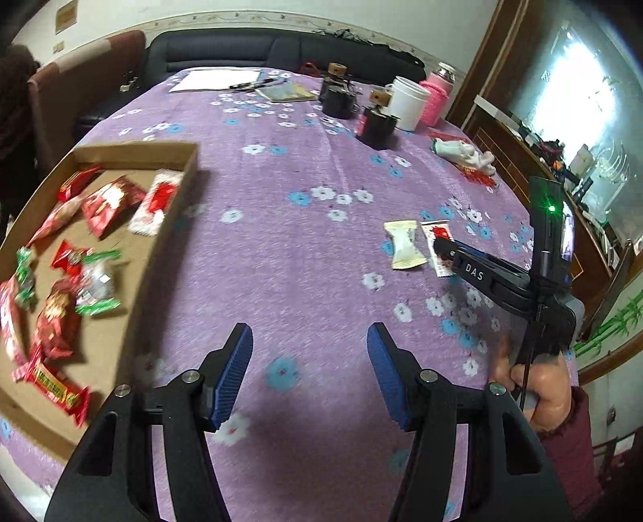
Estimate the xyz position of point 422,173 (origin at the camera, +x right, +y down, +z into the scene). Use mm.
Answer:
(178, -141, 341)

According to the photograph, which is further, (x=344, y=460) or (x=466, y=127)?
(x=466, y=127)

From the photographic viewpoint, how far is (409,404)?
0.062 meters

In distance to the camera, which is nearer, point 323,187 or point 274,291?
point 274,291

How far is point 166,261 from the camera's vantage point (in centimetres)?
17.8

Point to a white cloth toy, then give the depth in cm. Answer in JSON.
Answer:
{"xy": [462, 153], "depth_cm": 36.8}

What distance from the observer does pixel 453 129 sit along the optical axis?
1.733 feet

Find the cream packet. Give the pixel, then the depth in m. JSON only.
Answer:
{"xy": [406, 249], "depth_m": 0.236}

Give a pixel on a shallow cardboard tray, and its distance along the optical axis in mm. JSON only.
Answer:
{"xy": [177, 193], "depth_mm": 179}

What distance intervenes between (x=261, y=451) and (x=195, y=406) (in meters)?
0.091

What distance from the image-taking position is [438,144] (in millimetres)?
381

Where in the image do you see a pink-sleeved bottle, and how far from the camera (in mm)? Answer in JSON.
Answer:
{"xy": [436, 96], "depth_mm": 436}

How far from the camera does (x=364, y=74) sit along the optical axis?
44.24 inches

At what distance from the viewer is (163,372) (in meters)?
0.133

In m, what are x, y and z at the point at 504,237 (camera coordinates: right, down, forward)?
(0.324, -0.044, 0.317)

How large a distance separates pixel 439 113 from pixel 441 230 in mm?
441

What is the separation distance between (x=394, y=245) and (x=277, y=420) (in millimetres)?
192

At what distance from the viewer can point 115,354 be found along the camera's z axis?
12.6 centimetres

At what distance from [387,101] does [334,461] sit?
434 mm

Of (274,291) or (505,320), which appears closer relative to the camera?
(274,291)

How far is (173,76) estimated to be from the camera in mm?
425

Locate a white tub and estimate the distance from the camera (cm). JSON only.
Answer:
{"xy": [408, 102], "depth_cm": 39.1}
